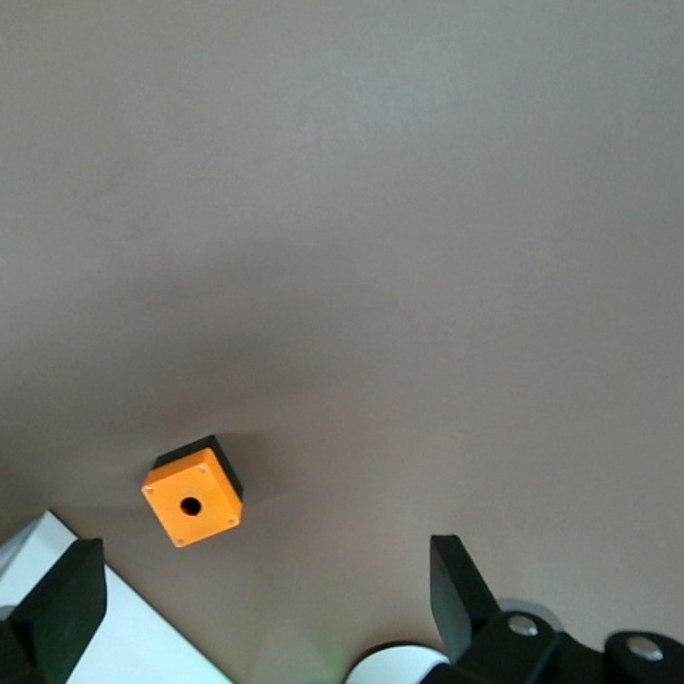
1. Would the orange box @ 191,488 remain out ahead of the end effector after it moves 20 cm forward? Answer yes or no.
yes
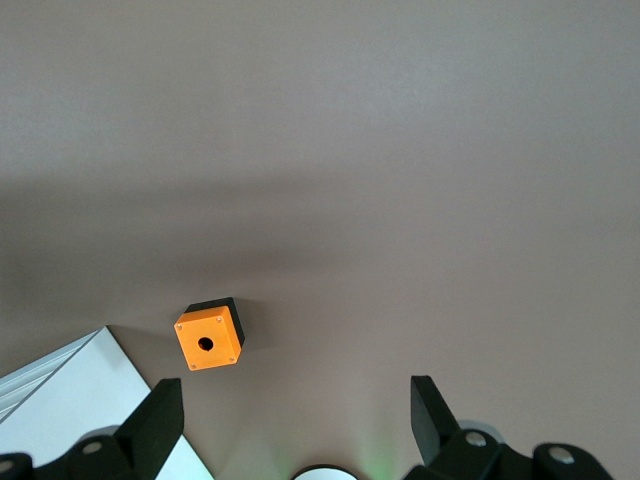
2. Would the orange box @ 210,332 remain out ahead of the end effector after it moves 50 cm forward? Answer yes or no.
no
